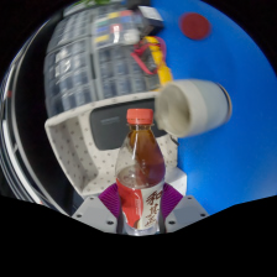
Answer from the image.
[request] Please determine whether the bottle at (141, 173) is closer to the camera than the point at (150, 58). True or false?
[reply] True
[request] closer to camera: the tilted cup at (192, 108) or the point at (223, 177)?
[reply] The tilted cup at (192, 108)
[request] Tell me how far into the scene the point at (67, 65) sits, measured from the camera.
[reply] 22.0 cm
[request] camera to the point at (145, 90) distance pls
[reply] 33.0 cm
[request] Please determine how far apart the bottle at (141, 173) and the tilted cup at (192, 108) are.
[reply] 8.2 cm
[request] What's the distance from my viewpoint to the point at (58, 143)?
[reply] 22.9 cm
